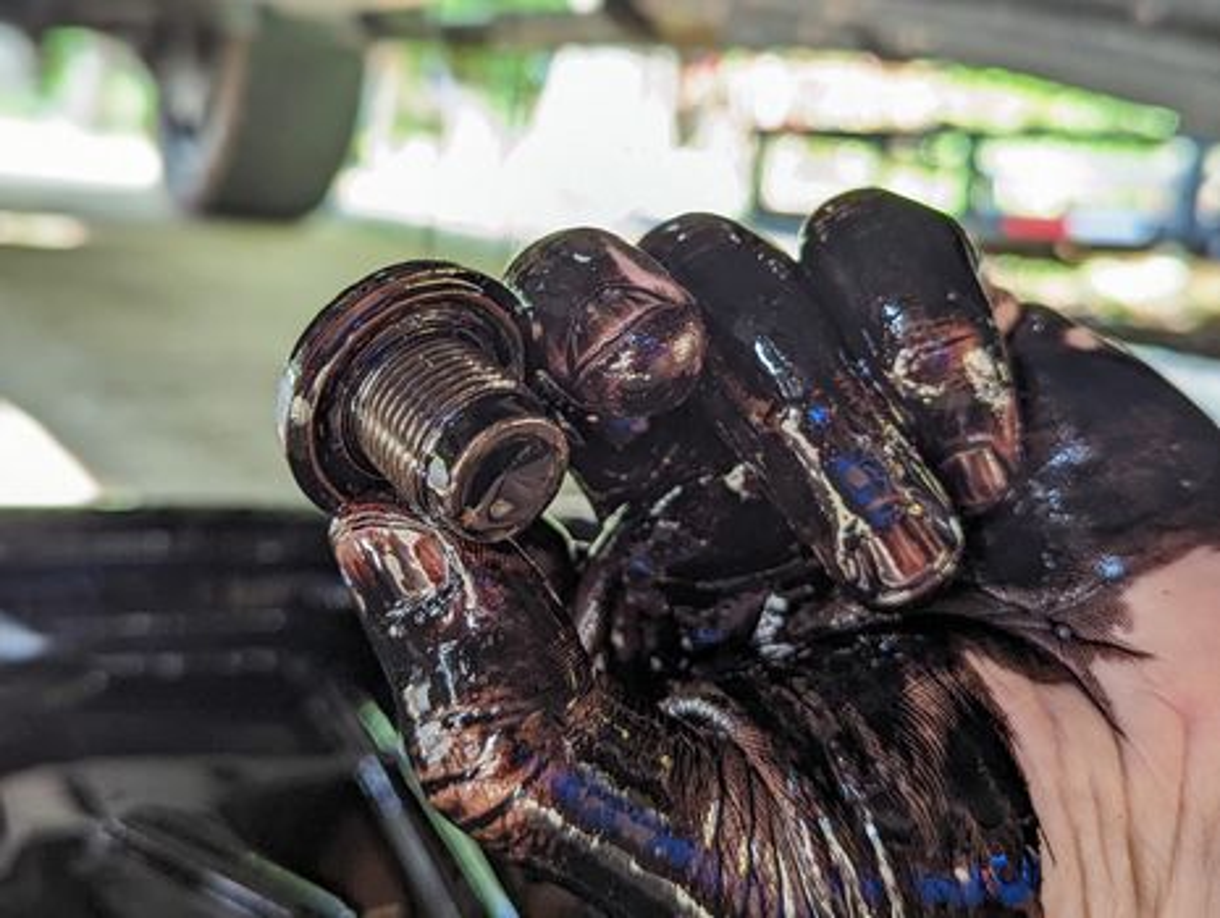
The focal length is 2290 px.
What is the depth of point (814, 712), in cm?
21.8
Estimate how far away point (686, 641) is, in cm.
23.8
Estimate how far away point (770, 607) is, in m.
0.24
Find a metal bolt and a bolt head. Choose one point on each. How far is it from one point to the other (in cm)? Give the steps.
Metal bolt: pixel (421, 402), depth ~ 19.0 cm
Bolt head: pixel (352, 339), depth ~ 19.8 cm
Difference in the image plane ~ 0.9 cm
Depth difference = 19.8 - 19.0 = 0.8 cm
Distance = sqrt(difference in the image plane**2 + depth difference**2) = sqrt(0.9**2 + 0.8**2) = 1.2 cm
